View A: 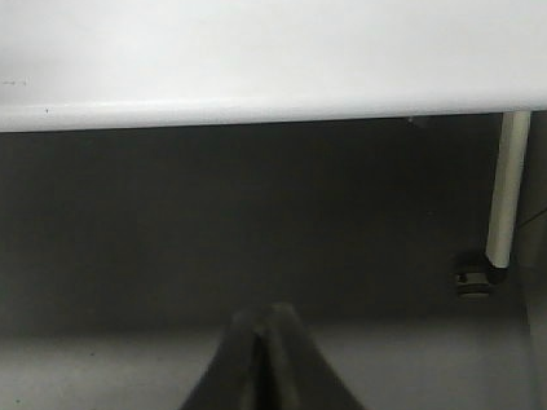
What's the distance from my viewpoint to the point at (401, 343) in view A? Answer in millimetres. I'd say 1118 mm.
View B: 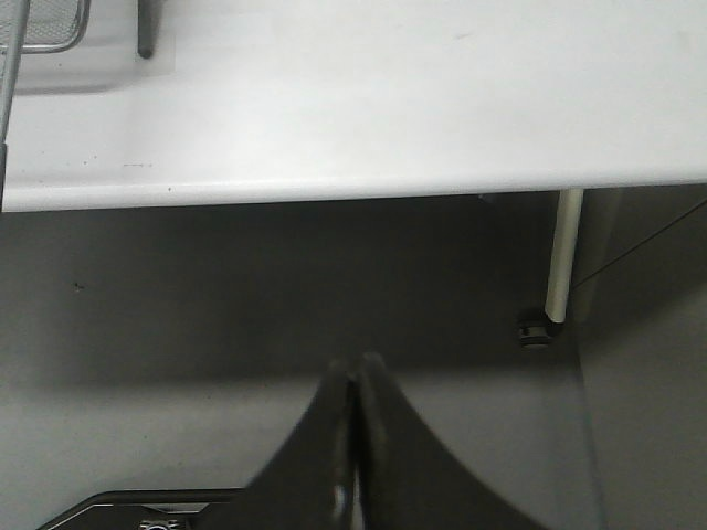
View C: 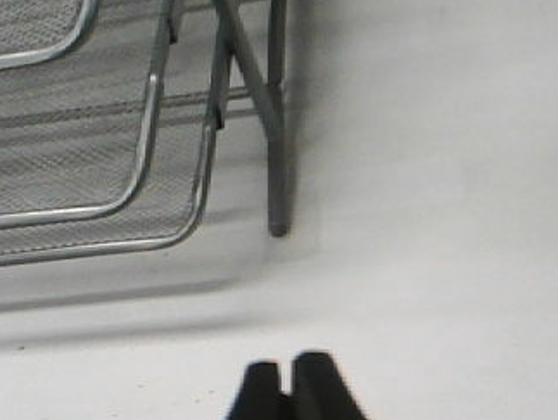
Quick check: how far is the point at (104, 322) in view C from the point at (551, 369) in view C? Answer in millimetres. Roughly 228 mm in a straight line.
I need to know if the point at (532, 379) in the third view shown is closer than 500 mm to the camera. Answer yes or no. yes
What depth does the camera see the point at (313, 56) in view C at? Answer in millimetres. I'd say 518 mm.
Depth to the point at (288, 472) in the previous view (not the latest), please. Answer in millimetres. About 72 mm from the camera.
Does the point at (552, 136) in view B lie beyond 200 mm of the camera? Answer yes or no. yes
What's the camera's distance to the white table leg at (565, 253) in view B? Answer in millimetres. Around 936 mm.
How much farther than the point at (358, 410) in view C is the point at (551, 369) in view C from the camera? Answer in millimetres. About 277 mm further away.
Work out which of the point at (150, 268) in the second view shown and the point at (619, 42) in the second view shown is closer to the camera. The point at (619, 42) in the second view shown is closer.
